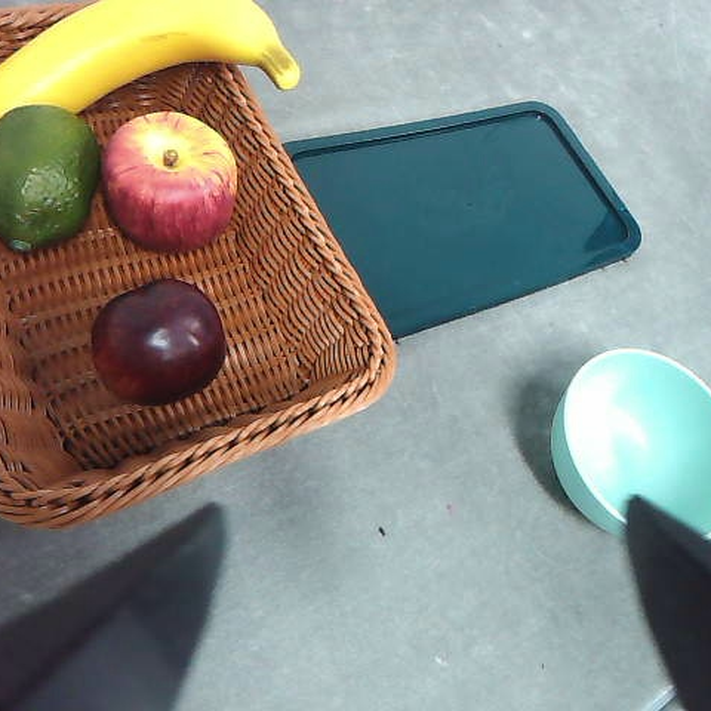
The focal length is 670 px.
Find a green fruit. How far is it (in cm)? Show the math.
Location: (36, 177)
Opposite edges: (37, 105), (37, 248)
Span in pixels = 248 − 105 = 143 px
Physical span ≈ 7.4 cm
Distance from the camera = focal length × physical span ÷ span in pixels = 670 × 7.4 ÷ 143 = 34.7 cm
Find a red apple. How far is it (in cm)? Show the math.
Location: (169, 178)
Opposite edges: (170, 113), (170, 251)
Span in pixels = 251 − 113 = 138 px
Physical span ≈ 7.2 cm
Distance from the camera = focal length × physical span ÷ span in pixels = 670 × 7.2 ÷ 138 = 35.0 cm
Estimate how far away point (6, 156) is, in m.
0.335
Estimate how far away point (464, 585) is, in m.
0.375
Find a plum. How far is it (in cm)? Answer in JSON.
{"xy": [159, 341], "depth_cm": 30.8}
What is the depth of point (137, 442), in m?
0.346
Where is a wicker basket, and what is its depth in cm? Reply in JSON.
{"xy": [314, 317], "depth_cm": 38.2}
